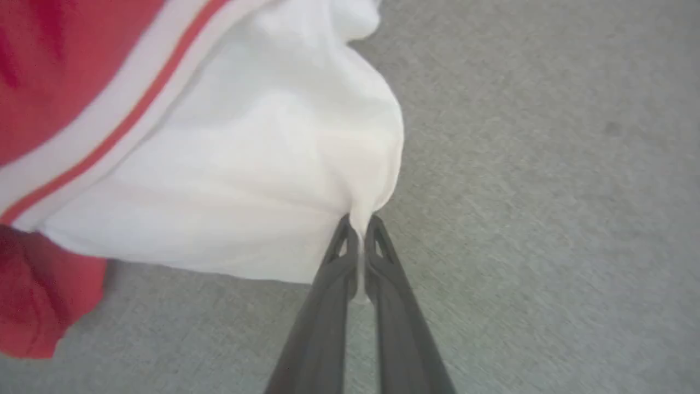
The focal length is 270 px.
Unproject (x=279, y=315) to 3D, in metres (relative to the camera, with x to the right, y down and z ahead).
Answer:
(-0.027, 0.045, 0.101)

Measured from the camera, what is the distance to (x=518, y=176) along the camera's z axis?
107mm

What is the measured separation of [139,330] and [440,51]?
15.9 cm

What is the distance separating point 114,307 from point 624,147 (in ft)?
0.722

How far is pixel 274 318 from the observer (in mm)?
101

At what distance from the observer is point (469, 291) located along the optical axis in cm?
10.6

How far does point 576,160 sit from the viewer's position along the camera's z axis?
110 mm

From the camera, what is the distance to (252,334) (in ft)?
0.332

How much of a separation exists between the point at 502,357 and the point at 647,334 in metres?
0.072

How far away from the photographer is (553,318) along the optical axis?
0.357 ft

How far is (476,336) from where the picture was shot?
0.348ft

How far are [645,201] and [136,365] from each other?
0.223m

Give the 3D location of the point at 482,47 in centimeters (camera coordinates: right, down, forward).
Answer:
(5.3, -5.9, 10.7)

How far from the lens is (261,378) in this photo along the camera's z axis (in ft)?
0.333
